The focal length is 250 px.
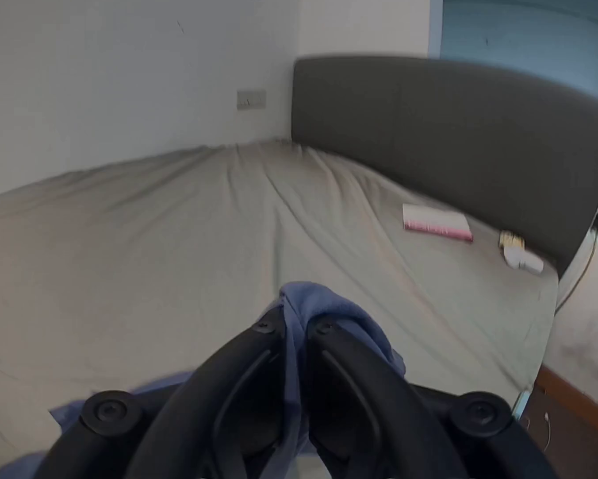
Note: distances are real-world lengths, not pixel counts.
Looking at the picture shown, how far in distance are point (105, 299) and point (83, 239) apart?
26.0 centimetres

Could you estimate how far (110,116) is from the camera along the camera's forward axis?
2.748ft

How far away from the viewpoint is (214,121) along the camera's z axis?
115.4 cm

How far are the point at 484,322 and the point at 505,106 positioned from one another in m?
0.59

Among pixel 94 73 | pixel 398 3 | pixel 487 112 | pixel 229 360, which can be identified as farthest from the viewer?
pixel 94 73

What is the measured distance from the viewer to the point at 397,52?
74.0cm

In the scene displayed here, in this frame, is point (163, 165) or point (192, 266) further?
point (163, 165)

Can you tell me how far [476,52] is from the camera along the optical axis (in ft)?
9.52

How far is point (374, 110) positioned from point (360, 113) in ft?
0.25

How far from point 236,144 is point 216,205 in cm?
73.0

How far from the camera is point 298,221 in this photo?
25.92 inches

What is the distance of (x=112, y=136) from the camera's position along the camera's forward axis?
2.915ft

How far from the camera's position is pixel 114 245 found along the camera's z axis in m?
0.50

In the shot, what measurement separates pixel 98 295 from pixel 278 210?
1.634 feet

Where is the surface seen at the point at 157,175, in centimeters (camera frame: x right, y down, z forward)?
(-55.6, -23.6, 86.0)

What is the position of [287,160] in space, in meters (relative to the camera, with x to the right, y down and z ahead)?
(-0.051, -0.354, 1.083)

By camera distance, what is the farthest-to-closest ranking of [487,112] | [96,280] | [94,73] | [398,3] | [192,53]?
[192,53] > [94,73] > [398,3] > [487,112] > [96,280]

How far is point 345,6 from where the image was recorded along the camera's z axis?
2.660 feet

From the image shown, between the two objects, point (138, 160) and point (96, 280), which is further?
point (138, 160)

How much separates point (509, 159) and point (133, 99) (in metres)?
1.48

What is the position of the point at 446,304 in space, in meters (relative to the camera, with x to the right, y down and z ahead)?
(0.280, 0.134, 0.424)

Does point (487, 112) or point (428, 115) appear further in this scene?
point (428, 115)

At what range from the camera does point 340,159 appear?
1106 millimetres
